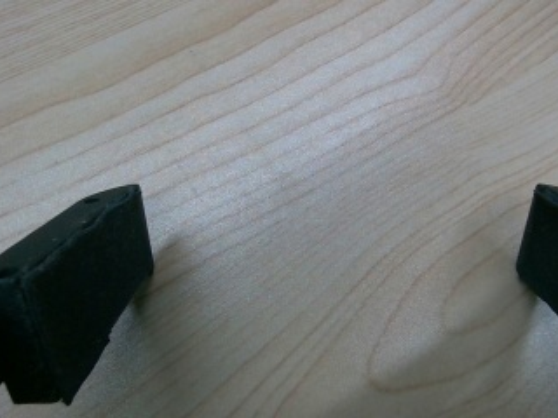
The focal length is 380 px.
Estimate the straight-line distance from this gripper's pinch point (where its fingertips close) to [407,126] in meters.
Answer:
0.033

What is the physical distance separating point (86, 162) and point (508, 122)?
0.125 meters

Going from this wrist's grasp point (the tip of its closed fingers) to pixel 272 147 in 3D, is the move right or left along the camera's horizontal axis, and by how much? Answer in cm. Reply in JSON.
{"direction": "left", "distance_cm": 2.0}

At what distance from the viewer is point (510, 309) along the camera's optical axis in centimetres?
9.1

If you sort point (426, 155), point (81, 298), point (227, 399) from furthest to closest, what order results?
point (426, 155) > point (227, 399) > point (81, 298)

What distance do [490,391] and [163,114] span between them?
4.51 inches

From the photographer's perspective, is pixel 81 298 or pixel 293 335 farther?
pixel 293 335

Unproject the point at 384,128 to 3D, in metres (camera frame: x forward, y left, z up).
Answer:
(0.111, -0.032, 0.024)

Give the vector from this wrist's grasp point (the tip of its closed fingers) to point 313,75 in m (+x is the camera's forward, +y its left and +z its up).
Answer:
(0.009, 0.008, 0.044)

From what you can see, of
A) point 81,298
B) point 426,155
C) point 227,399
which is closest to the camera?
point 81,298

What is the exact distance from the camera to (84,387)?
0.090 m

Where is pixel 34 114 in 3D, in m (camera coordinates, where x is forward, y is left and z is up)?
(0.118, 0.073, 0.028)

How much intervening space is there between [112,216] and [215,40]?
7.7 centimetres

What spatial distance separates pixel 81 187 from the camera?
0.356 ft

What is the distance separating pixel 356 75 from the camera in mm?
118

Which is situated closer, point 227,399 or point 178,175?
point 227,399

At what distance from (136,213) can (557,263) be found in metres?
0.087

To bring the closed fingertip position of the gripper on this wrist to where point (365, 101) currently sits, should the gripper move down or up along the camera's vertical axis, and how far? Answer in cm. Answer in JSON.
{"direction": "up", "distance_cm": 3.5}

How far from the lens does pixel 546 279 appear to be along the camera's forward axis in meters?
0.075

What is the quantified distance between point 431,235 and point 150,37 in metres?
0.108

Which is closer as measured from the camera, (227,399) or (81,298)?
(81,298)

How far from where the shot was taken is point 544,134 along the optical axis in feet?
0.355

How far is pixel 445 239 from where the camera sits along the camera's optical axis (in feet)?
0.322

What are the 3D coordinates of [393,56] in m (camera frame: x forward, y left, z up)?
(0.121, -0.037, 0.050)

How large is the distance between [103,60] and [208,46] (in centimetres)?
3.3

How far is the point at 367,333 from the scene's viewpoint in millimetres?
91

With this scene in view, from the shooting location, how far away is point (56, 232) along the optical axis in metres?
0.068
